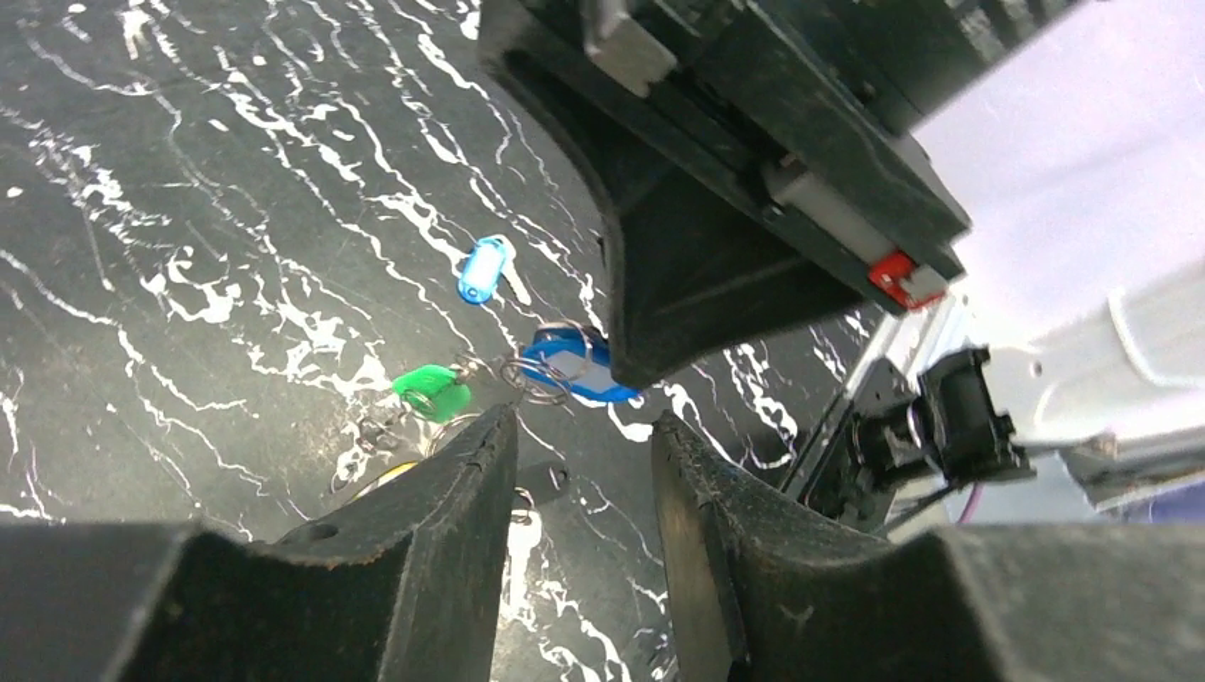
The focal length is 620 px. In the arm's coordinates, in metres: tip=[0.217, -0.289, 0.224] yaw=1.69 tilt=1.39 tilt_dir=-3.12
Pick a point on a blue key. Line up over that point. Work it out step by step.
Blue key: at (576, 365)
Going straight down, the gripper lands at: (394, 550)
Error right in the image ≈ 0.008 m
Error up in the image ≈ 0.025 m
Image right, in the arm's axes = (cos(yaw), sin(yaw)) = (cos(1.69), sin(1.69)) = (-0.119, 0.993)
Image up, in the arm's axes = (-sin(yaw), cos(yaw)) = (-0.993, -0.119)
Move = error right × image right + error up × image up = 0.008 × (-0.119, 0.993) + 0.025 × (-0.993, -0.119) = (-0.026, 0.005) m
New position = tip + move = (0.217, -0.289) + (-0.026, 0.005) = (0.191, -0.284) m
Distance to move = √((-0.026)² + 0.005²) = 0.026 m
Lined up before the move (within 0.02 m)? 0.026 ≥ 0.02, so no
